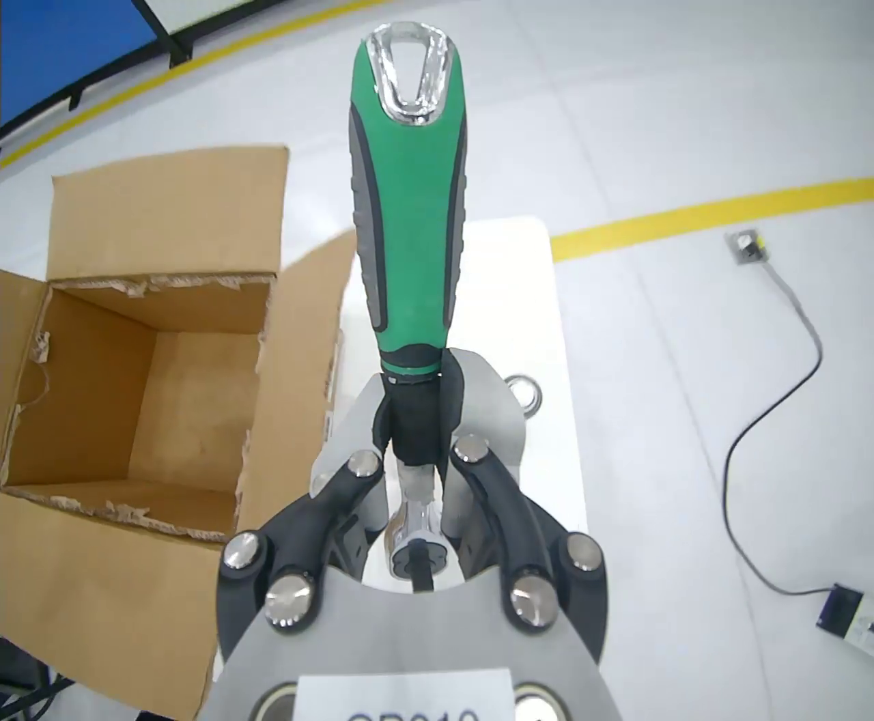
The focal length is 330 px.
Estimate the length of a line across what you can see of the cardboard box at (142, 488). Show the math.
Actual span: about 50.0 cm
Edges: (111, 696), (193, 151)
Span in the image = sqrt((193 - 111)^2 + (696 - 151)^2) = 551 px
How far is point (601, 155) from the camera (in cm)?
114.4
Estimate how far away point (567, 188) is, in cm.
113.1
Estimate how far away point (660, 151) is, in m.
1.115
